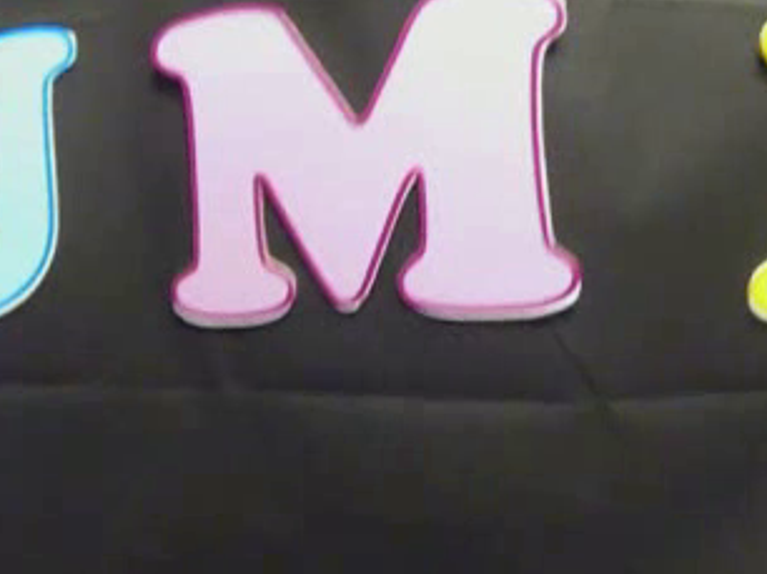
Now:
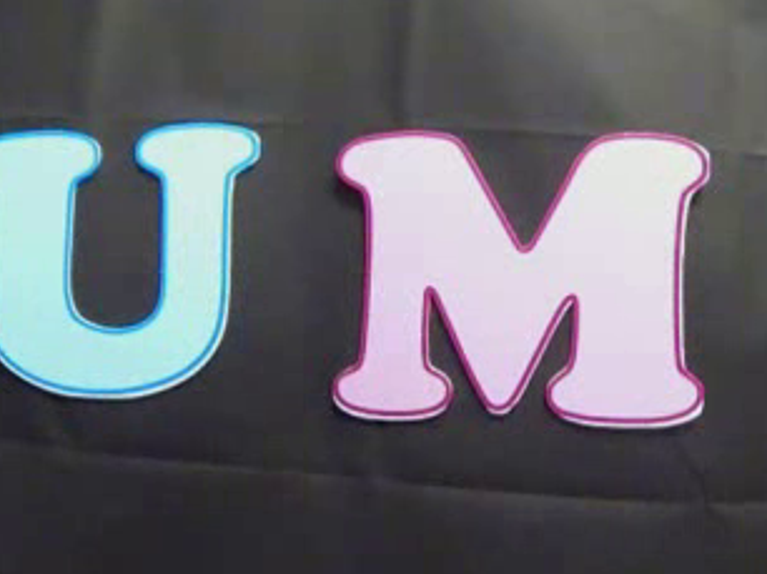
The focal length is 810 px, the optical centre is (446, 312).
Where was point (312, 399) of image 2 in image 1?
[153, 308]
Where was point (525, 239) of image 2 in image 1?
[358, 110]
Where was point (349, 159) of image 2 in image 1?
[165, 45]
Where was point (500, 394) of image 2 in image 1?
[347, 287]
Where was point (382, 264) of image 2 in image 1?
[208, 154]
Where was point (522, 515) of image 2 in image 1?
[393, 422]
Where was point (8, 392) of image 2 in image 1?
out of view
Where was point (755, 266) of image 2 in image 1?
[634, 124]
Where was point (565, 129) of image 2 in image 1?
out of view
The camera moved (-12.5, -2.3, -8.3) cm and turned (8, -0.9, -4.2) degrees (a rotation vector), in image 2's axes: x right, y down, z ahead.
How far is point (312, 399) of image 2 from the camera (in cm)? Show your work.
Match in image 1: (153, 308)
Lens distortion: too large to triangulate
Estimated depth ≈ 77.0 cm
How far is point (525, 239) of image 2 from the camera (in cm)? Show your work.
Match in image 1: (358, 110)
Lens distortion: too large to triangulate
Estimated depth ≈ 75.4 cm
